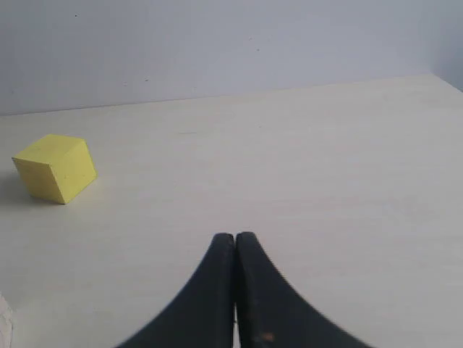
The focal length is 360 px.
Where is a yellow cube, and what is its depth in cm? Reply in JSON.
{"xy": [55, 167], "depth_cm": 41.6}
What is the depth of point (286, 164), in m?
0.48
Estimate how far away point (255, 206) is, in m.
0.41
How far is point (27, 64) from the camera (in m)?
0.63
